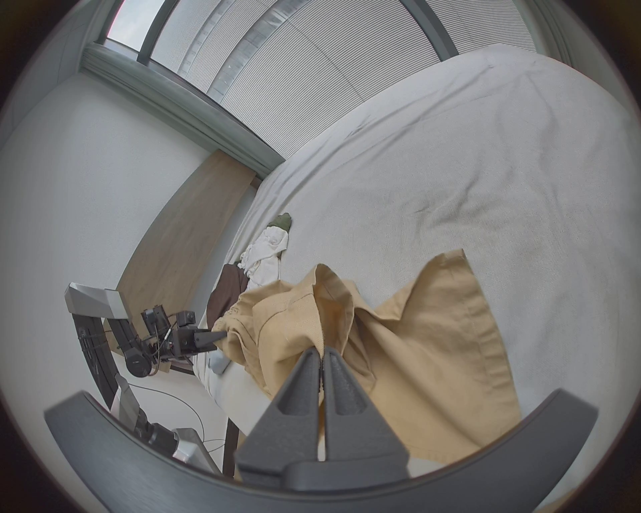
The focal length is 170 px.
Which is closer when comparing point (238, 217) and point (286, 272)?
point (286, 272)

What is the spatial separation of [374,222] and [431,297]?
0.173 m

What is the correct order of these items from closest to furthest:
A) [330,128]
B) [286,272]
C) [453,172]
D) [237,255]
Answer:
[453,172] → [286,272] → [237,255] → [330,128]

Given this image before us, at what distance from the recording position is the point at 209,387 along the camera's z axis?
453mm

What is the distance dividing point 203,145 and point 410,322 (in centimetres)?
168.0

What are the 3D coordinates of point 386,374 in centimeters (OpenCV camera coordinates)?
(8.0, 14.1, 17.5)

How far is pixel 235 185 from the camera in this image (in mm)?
1158

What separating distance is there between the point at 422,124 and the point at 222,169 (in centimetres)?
129.9

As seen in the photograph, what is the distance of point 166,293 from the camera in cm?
69.5

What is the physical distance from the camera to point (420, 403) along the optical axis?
5.09 inches

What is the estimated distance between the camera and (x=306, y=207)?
1.749 ft

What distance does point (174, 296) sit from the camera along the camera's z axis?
28.33 inches

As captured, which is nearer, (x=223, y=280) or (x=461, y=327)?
(x=461, y=327)

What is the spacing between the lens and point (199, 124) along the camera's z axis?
0.892m

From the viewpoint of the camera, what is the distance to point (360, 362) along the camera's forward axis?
19.4 centimetres

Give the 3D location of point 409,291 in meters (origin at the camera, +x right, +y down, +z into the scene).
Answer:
(0.108, 0.041, 0.192)

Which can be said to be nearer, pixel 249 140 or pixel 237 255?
pixel 237 255

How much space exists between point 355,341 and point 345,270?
0.133 m

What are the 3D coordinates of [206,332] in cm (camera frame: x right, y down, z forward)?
(-21.5, 14.4, 27.7)

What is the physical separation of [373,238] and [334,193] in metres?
0.221

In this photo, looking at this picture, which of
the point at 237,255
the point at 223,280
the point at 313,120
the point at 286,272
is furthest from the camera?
the point at 313,120

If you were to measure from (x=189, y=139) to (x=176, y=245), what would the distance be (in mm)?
943

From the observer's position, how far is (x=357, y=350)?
19.9 centimetres
